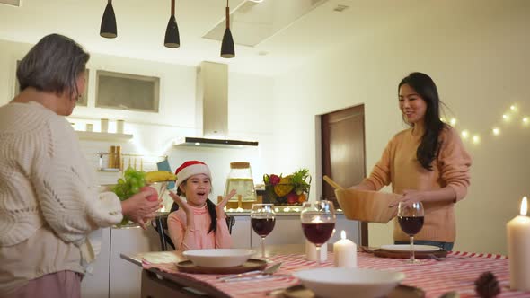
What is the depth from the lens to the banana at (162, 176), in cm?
148.0
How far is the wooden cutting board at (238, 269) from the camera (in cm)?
113.5
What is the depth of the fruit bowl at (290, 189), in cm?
301.8
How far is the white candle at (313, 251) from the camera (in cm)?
138.5
